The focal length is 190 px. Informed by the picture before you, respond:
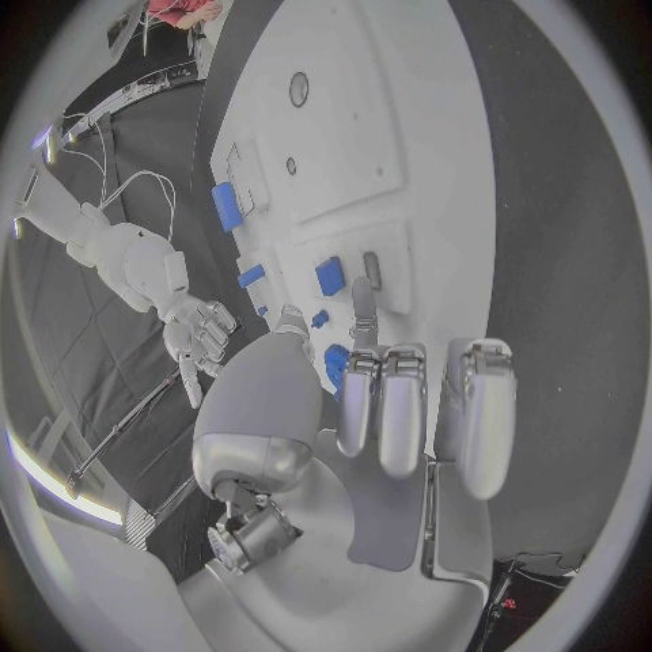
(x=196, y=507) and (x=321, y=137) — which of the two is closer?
(x=321, y=137)

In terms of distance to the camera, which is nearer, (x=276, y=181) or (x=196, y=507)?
(x=276, y=181)

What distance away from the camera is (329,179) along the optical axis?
11.5 cm

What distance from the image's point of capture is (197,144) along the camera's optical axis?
298 mm

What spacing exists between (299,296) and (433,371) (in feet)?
0.574

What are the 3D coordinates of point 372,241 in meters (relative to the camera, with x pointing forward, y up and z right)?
(0.116, 0.046, 0.030)

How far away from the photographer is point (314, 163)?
0.381 ft

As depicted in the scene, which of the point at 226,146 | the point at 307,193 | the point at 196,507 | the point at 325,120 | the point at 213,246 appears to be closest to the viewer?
the point at 325,120

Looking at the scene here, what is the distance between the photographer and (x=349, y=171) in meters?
0.101

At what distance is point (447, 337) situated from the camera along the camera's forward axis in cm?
11.2

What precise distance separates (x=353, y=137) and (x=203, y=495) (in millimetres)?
1355

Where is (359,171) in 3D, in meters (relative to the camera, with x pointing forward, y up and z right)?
(0.097, 0.076, 0.019)

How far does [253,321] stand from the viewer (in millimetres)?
531

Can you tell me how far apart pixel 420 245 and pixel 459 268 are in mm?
26

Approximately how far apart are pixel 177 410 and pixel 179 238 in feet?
2.753

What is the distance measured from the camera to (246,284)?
0.243 meters

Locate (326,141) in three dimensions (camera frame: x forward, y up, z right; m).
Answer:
(0.101, 0.100, -0.001)

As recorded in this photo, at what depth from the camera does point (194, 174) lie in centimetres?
39.8

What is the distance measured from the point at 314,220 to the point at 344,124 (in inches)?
2.97

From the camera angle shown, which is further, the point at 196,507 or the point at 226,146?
the point at 196,507

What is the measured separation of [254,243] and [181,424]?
122.5 cm

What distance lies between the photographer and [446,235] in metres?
0.086

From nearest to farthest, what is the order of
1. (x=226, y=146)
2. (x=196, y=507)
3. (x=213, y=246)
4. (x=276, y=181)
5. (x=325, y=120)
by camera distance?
(x=325, y=120) < (x=276, y=181) < (x=226, y=146) < (x=213, y=246) < (x=196, y=507)
